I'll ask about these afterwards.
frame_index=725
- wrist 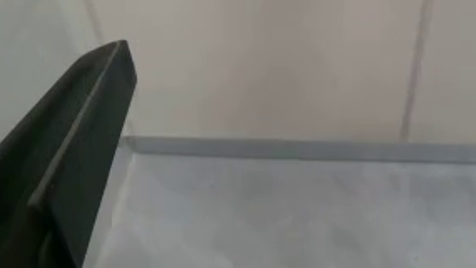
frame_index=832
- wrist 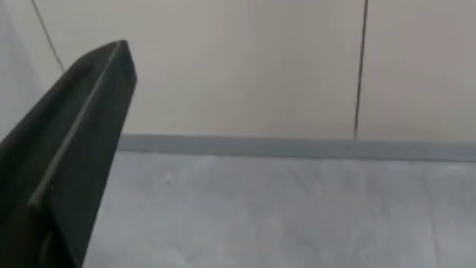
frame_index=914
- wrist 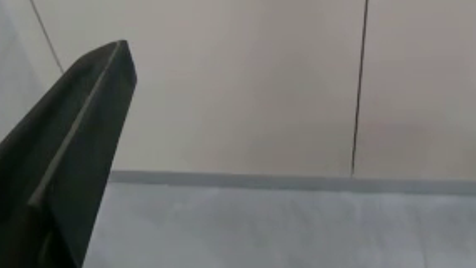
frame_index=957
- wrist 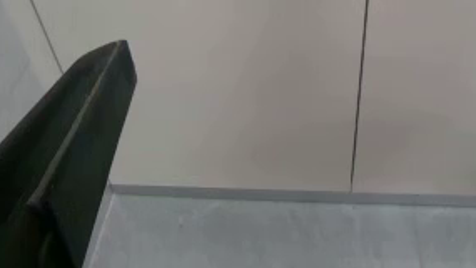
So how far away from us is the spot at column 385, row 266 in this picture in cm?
The depth is 90.4 centimetres.
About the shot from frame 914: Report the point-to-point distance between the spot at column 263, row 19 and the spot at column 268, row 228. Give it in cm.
It's about 42.1 centimetres.
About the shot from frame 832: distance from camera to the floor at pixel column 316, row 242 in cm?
Estimated at 80.6 centimetres.
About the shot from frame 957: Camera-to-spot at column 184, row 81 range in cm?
It's about 72.4 centimetres away.
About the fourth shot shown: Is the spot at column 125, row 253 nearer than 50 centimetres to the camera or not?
No.
